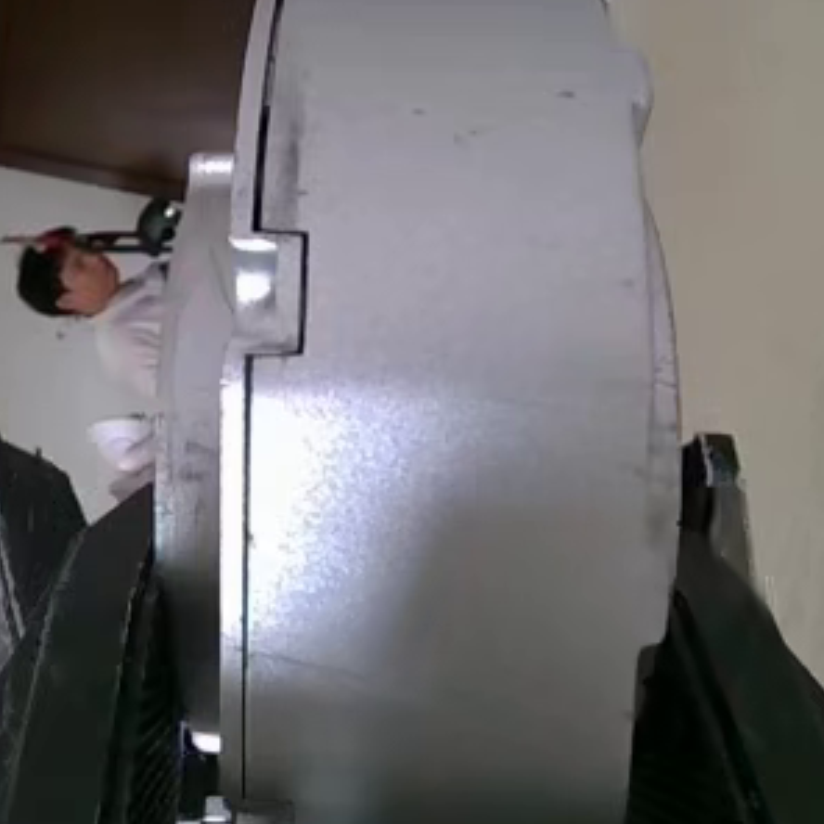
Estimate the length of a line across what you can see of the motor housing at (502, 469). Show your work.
Actual span ≈ 2.9 cm
Edge pixels: (222, 464), (678, 473)
Span in pixels = sqrt((678 - 222)^2 + (473 - 464)^2) = 456 px
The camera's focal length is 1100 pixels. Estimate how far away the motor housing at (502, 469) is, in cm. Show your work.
Depth = focal length * actual span / span in pixels = 1100 * 2.9 / 456 = 7.0 cm
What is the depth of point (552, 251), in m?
0.072
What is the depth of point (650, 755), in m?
0.079
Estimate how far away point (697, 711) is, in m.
0.071
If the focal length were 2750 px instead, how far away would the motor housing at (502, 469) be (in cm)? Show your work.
Depth = focal length * actual span / span in pixels = 2750 * 2.9 / 456 = 17.5 cm
